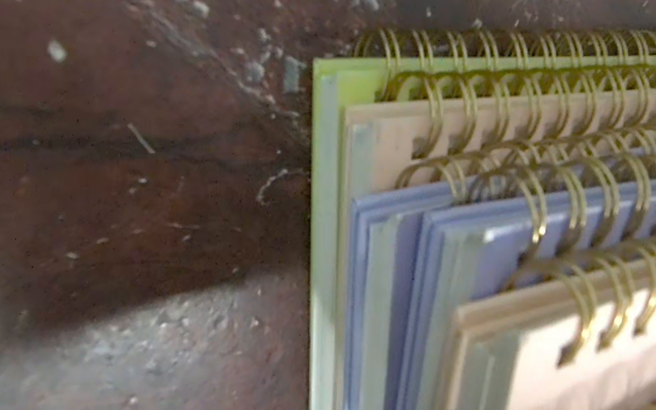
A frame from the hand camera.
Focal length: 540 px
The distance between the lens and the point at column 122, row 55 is 104 millimetres.
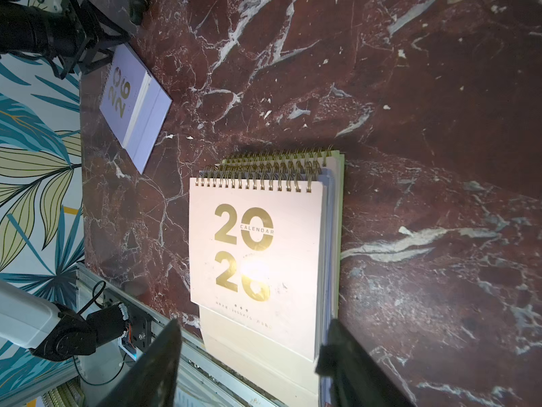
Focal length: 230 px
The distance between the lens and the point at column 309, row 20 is 239 millimetres.
